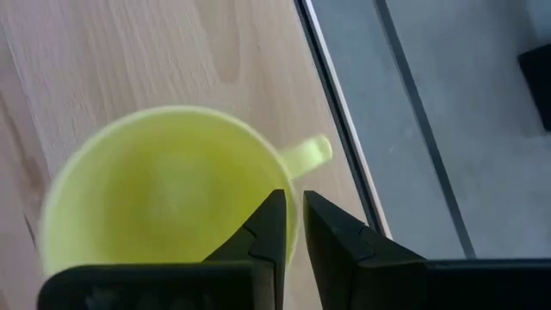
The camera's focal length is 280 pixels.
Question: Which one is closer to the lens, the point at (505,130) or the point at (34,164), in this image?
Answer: The point at (34,164).

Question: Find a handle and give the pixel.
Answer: (306,154)

